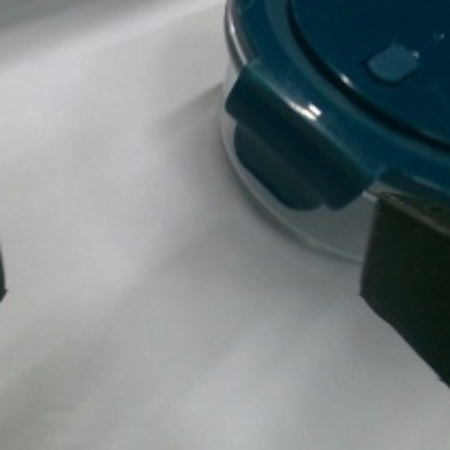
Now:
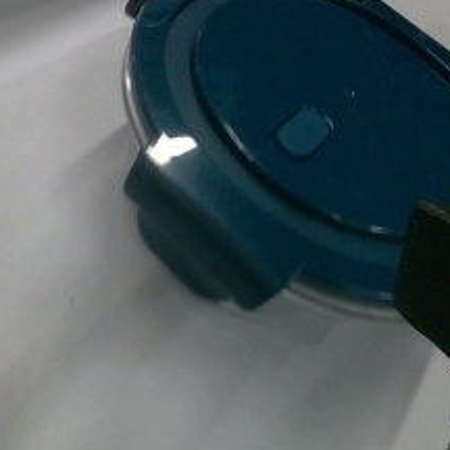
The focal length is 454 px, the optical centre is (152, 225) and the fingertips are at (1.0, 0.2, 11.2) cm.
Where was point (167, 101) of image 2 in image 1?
[267, 31]
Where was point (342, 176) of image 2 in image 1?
[432, 99]
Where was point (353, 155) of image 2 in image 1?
[443, 84]
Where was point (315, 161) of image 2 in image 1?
[405, 87]
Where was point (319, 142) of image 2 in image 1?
[409, 72]
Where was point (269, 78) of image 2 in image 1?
[363, 18]
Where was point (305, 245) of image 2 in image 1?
[394, 151]
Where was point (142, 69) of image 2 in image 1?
[244, 7]
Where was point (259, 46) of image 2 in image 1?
out of view
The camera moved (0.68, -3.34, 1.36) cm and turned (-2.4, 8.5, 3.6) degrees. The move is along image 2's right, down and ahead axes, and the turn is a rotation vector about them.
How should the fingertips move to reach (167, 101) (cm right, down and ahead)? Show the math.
Same point in image 1: (267, 31)
Lens distortion: small
Without the rotation = (267, 31) rotated by (2.4, -8.5, -3.6) degrees = (186, 8)
Parallax in y = 8 − 101 = -93 px
Pixels from centre = 8 − 225 = -217 px
Depth = (focal length × move down − pixels from centre × move ahead) / parallax = (454 × (-3.34) − (-217) × 1.36) / (-93) = (-1516.36 − (-295.12)) / (-93) = -1221.24 / (-93) = 13.1 cm
Right of the camera = (x − centre x) × depth / focal length = (167 − 152) × 13.1 / 454 = 0.4 cm
Down from the camera = (y − centre y) × depth / focal length = (101 − 225) × 13.1 / 454 = -3.6 cm
Offset = (right, down, depth) − fingertips = (0.4, -3.6, 13.1) − (1.0, 0.2, 11.2) = (-0.6, -3.8, 1.9) cm
Is that point where the fingertips would close? no
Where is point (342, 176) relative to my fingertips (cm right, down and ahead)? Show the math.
Same point in image 1: (432, 99)
Lens distortion: small
Without the rotation = (432, 99) rotated by (2.4, -8.5, -3.6) degrees = (341, 74)
Parallax in y = 74 − 176 = -102 px
Pixels from centre = 74 − 225 = -151 px
Depth = (focal length × move down − pixels from centre × move ahead) / parallax = (454 × (-3.34) − (-151) × 1.36) / (-102) = (-1516.36 − (-205.36)) / (-102) = -1311 / (-102) = 12.9 cm
Right of the camera = (x − centre x) × depth / focal length = (342 − 152) × 12.9 / 454 = 5.4 cm
Down from the camera = (y − centre y) × depth / focal length = (176 − 225) × 12.9 / 454 = -1.4 cm
Offset = (right, down, depth) − fingertips = (5.4, -1.4, 12.9) − (1.0, 0.2, 11.2) = (4.4, -1.6, 1.7) cm
Is that point where the fingertips would close? no
